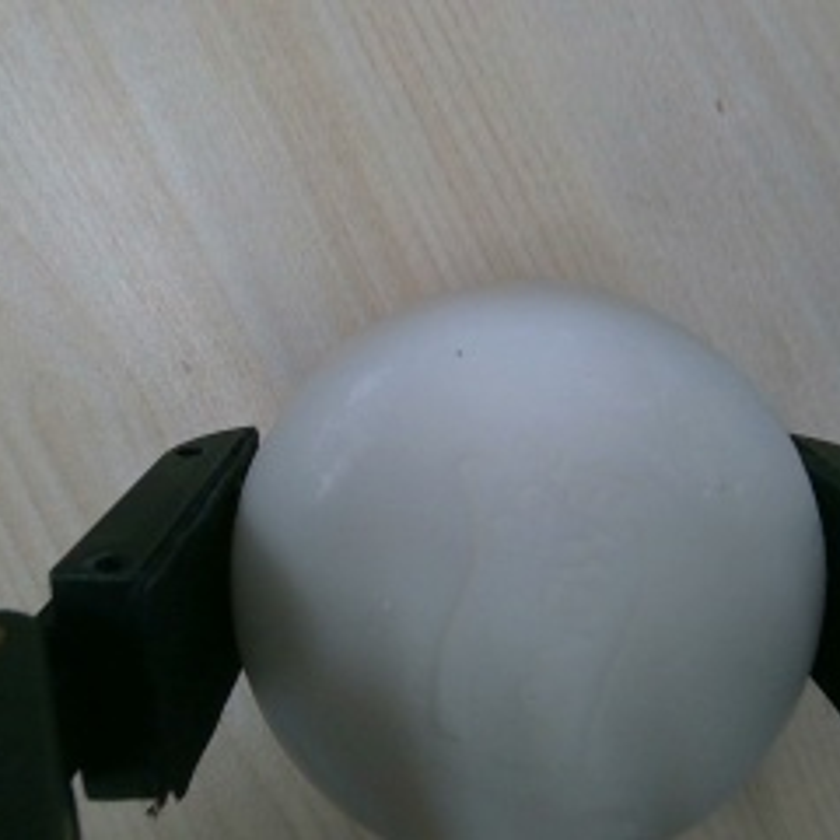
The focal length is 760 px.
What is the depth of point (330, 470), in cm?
7.5
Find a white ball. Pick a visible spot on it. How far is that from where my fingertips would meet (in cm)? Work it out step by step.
Where the fingertips would meet: at (496, 463), depth ≈ 11.2 cm
White ball: at (526, 568), depth ≈ 7.2 cm
Forward = object depth − fingertip depth = 7.2 − 11.2 = -4.0 cm
Right of the fingertips ≈ 0.0 cm
Down from the fingertips ≈ 0.7 cm
Straight-line distance = √(forward² + right² + down²) = √((-4.0)² + 0.0² + 0.7²) = 4.1 cm
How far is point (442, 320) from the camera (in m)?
0.078
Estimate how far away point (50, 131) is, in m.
0.123
